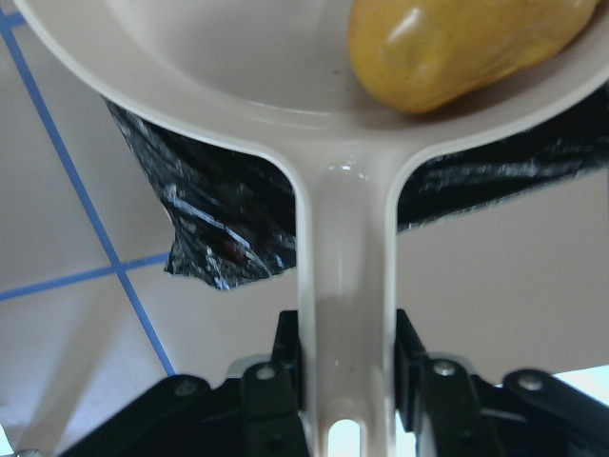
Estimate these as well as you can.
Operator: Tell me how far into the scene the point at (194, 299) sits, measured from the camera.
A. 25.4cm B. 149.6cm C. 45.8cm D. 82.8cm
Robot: C.
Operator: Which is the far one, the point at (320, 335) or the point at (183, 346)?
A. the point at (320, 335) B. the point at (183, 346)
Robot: B.
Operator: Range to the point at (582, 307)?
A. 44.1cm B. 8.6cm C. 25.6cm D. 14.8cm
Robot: A.
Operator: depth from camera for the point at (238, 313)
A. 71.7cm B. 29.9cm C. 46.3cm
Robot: C.
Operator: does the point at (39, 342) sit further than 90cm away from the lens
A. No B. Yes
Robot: A.
